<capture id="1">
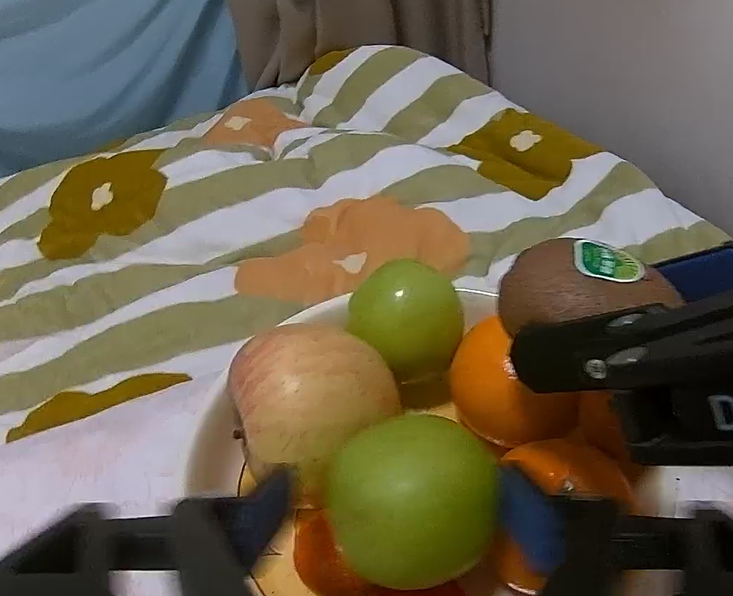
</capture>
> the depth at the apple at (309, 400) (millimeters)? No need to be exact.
Approx. 182 millimeters
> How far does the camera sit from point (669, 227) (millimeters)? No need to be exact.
Approx. 573 millimeters
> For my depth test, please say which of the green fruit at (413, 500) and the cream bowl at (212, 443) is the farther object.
The cream bowl
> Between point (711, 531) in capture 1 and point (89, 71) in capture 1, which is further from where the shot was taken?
Point (89, 71) in capture 1
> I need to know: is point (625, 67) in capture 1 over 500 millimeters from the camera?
Yes
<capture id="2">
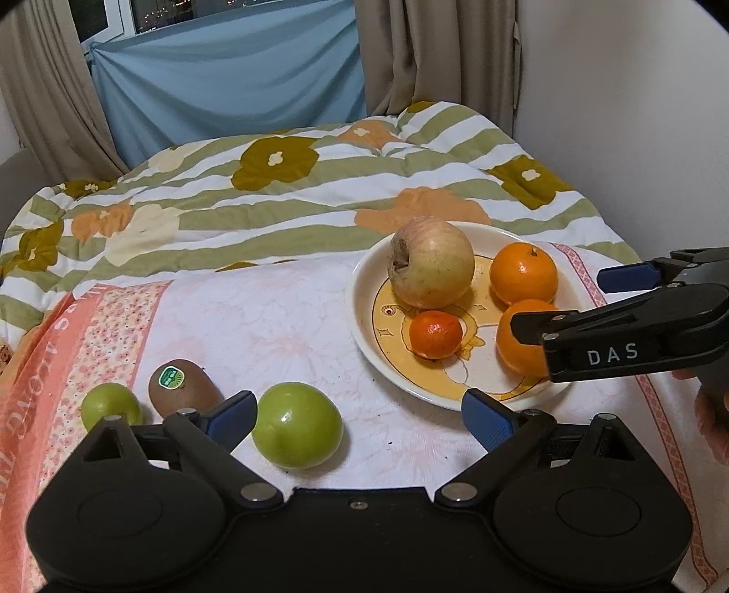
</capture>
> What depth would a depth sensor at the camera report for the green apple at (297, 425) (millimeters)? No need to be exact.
Approx. 185 millimeters
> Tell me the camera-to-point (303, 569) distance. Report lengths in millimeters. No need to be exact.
Approx. 42 millimeters
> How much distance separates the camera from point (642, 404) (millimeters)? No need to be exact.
Approx. 207 millimeters
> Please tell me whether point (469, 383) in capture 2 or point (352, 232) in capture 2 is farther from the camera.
Point (352, 232) in capture 2
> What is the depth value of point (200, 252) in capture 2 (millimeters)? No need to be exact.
Approx. 694 millimeters
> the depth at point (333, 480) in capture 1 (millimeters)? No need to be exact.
Approx. 143 millimeters
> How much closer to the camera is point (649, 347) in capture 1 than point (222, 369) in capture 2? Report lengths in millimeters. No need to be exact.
187 millimeters
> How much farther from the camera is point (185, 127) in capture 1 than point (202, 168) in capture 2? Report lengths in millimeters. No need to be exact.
196 millimeters
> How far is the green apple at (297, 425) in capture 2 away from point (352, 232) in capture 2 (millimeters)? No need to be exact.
Approx. 528 millimeters
